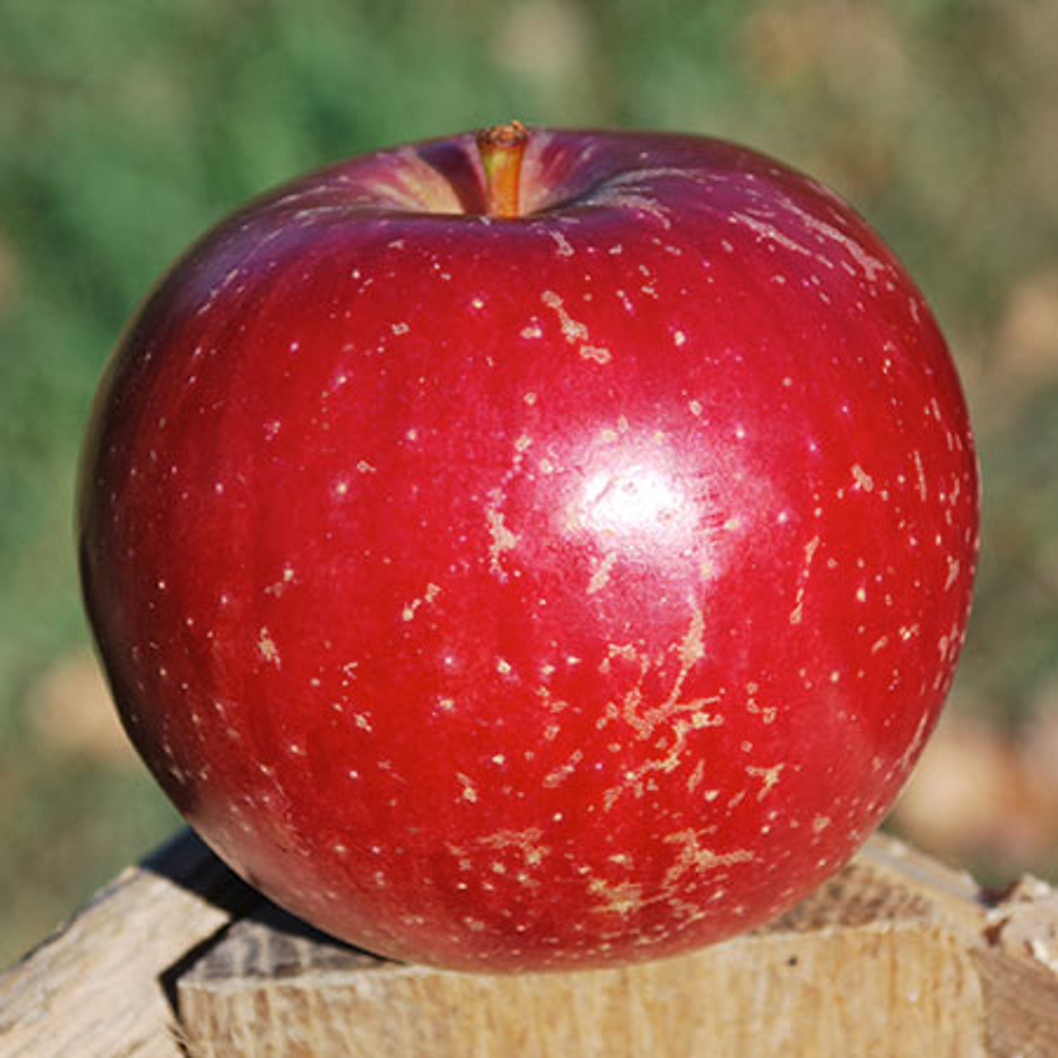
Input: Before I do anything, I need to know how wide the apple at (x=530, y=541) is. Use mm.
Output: ~79 mm
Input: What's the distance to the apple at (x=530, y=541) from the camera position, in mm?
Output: ~231 mm
